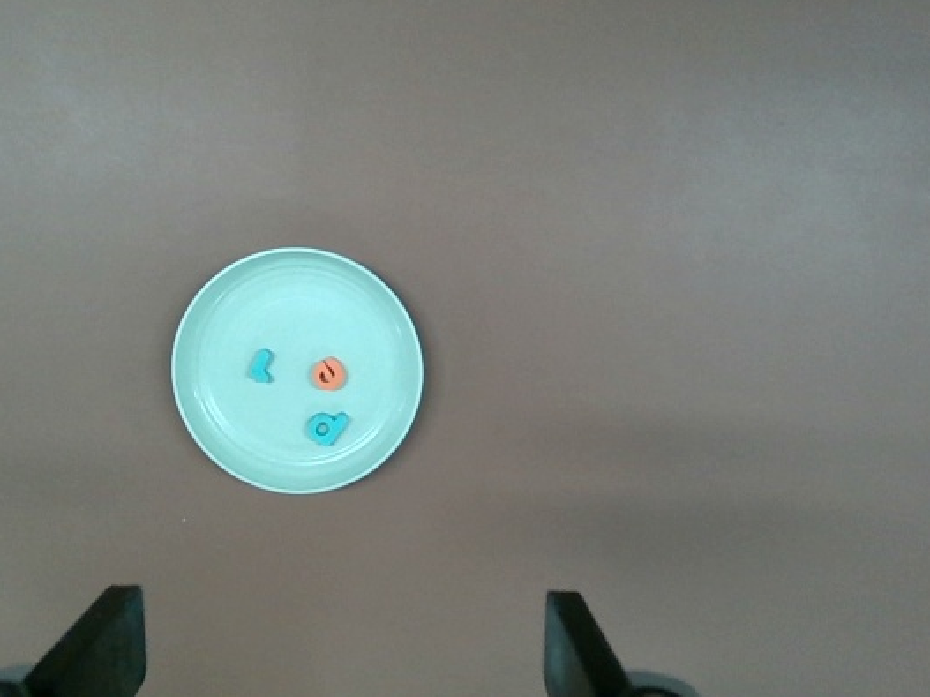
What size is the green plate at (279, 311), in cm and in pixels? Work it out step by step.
Actual span ≈ 19.8 cm
Edge pixels: (172, 370), (422, 370)
Span in the image = 422 − 172 = 250 px
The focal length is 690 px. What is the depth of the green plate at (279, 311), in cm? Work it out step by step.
Depth = focal length × actual span ÷ span in the image = 690 × 19.8 ÷ 250 = 54.6 cm
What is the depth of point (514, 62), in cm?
52.8
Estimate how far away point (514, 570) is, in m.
0.592
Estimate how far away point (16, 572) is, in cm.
59.4
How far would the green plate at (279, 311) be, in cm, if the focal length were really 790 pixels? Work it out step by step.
Depth = focal length × actual span ÷ span in the image = 790 × 19.8 ÷ 250 = 62.6 cm
